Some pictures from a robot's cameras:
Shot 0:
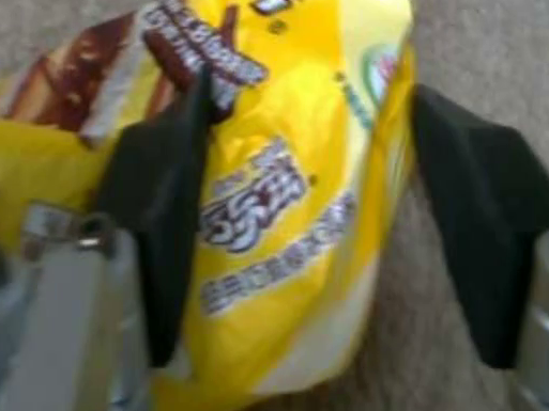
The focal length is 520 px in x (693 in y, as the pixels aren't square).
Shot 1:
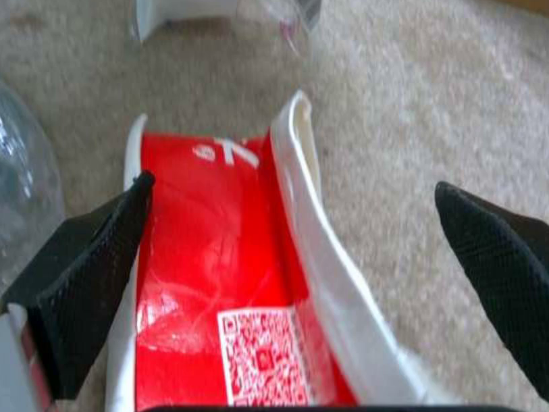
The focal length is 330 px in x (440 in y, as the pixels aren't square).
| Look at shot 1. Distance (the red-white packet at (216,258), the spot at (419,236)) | 123 mm |
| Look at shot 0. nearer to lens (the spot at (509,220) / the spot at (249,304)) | The spot at (509,220) |
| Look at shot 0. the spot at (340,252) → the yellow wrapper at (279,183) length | 17 mm |
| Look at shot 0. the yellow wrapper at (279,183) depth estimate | 110 mm |
